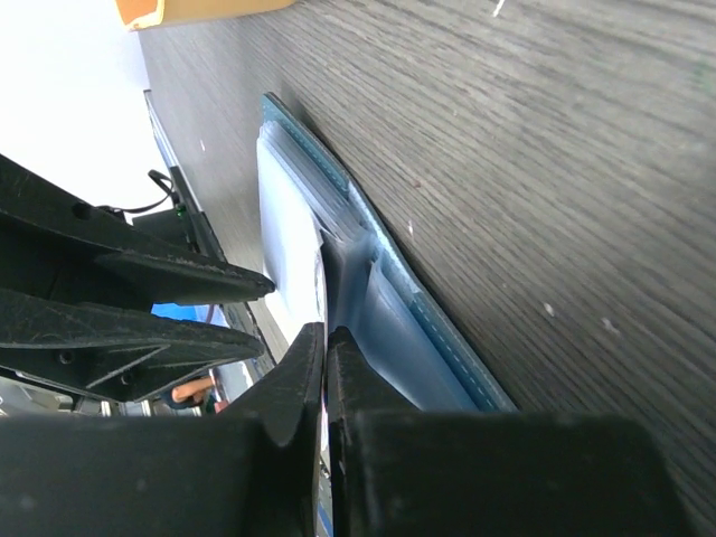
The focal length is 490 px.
i need the depth for the spot at (417, 209)
A) 254 mm
B) 117 mm
-> B
i need the depth for the spot at (699, 190)
A) 59 mm
B) 38 mm
C) 25 mm
D) 92 mm
-> A
i need the depth for the spot at (713, 231)
A) 104 mm
B) 34 mm
C) 59 mm
-> C
